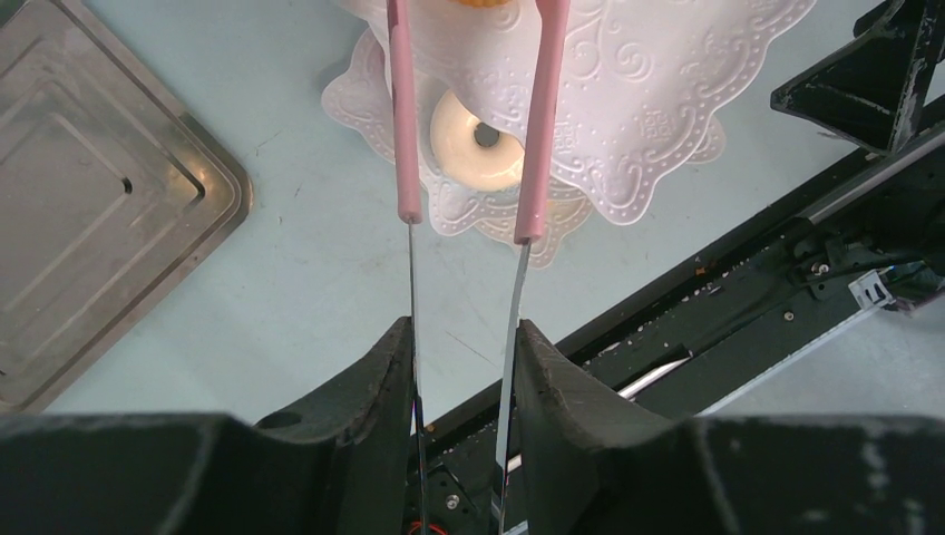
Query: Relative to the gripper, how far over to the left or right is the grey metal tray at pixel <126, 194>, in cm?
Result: 31.0 cm to the left
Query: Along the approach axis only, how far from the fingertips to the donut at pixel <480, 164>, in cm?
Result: 15.3 cm
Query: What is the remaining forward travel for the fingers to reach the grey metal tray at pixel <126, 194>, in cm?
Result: 24.1 cm
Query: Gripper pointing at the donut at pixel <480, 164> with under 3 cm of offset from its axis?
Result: nope
